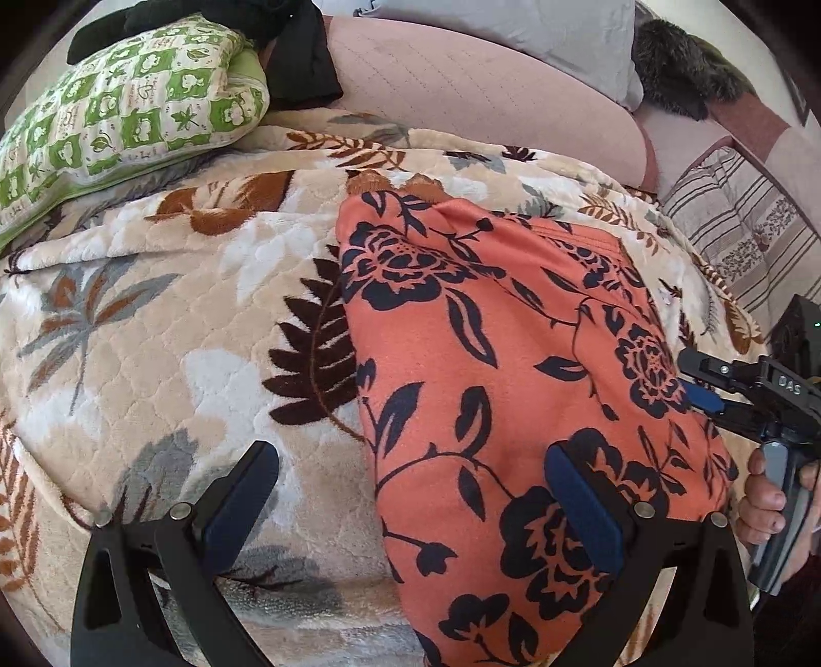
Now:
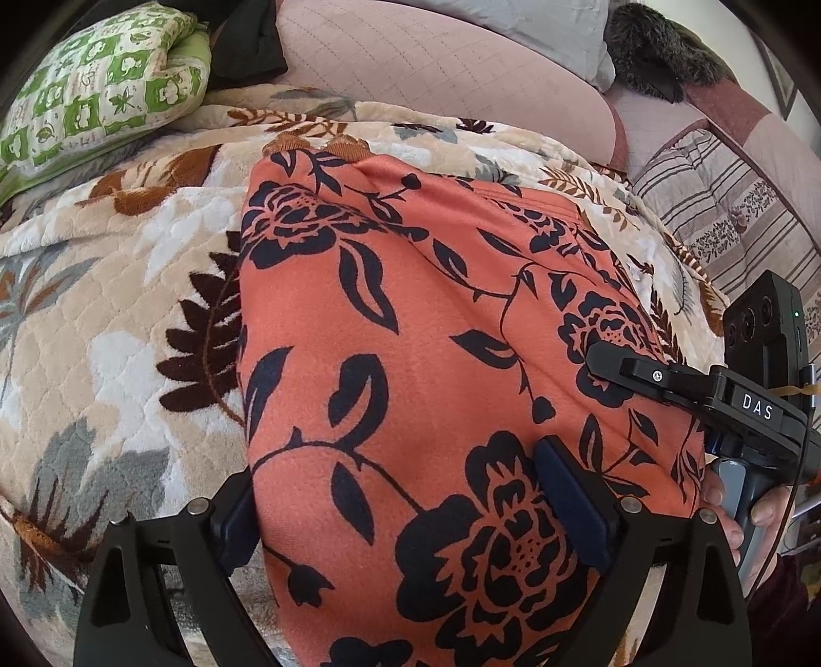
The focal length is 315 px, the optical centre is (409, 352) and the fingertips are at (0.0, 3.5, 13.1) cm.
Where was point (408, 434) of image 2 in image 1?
[507, 443]
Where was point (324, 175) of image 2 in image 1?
[411, 218]
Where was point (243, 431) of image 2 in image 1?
[363, 443]
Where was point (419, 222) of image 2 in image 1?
[495, 262]
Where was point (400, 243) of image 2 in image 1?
[489, 288]
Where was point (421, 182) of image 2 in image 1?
[492, 225]
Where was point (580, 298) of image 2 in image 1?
[628, 327]
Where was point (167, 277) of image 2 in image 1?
[259, 299]
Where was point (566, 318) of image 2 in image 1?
[620, 342]
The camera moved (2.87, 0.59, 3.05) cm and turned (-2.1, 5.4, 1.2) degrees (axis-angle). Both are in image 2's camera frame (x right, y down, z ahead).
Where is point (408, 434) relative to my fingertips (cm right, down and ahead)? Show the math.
In image 1: (507, 443)
Lens distortion: too large to triangulate
Depth by eye ~ 8.0 cm
Right of the camera = (x - centre x) * depth / focal length = (408 - 409) * 8.0 / 315 = 0.0 cm
Down from the camera = (y - centre y) * depth / focal length = (434 - 352) * 8.0 / 315 = 2.1 cm
Offset = (right, down, depth) - fingertips = (0.0, 2.1, 8.0) - (0.0, 3.5, 13.1) = (0.0, -1.4, -5.1) cm
Would closing now pinch that exact spot? no
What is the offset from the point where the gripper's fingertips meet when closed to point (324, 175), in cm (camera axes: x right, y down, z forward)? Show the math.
In image 1: (411, 218)
Lens distortion: too large to triangulate
Depth by eye ~ 14.3 cm
Right of the camera ~ -4.5 cm
Down from the camera ~ -9.4 cm
Offset = (right, down, depth) - fingertips = (-4.5, -9.4, 14.3) - (0.0, 3.5, 13.1) = (-4.5, -12.9, 1.2) cm
Would closing now pinch that exact spot? no
